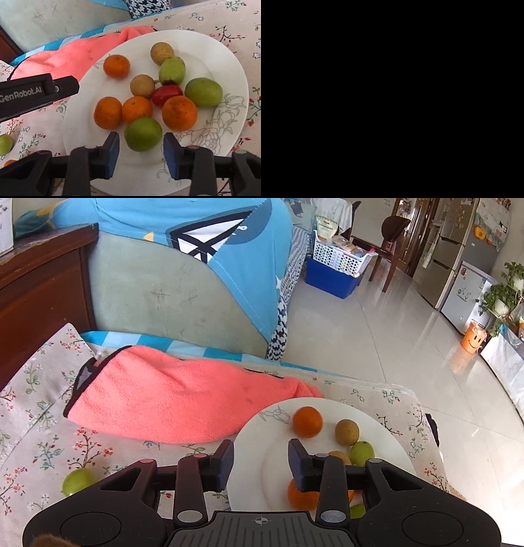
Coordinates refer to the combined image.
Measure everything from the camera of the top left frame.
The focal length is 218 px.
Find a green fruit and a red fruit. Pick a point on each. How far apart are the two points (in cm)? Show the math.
Green fruit: at (3, 144), depth ≈ 27.6 cm
Red fruit: at (167, 94), depth ≈ 21.0 cm
Gap in the image plane ≈ 24.6 cm
Depth gap = 27.6 - 21.0 = 6.6 cm
Total distance = sqrt(gap in the image plane^2 + depth gap^2) = sqrt(24.6^2 + 6.6^2) = 25.5 cm
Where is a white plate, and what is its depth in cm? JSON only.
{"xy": [229, 64], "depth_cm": 21.2}
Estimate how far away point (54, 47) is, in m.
0.445
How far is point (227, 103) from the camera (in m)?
0.189
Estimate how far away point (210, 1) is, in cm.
31.5
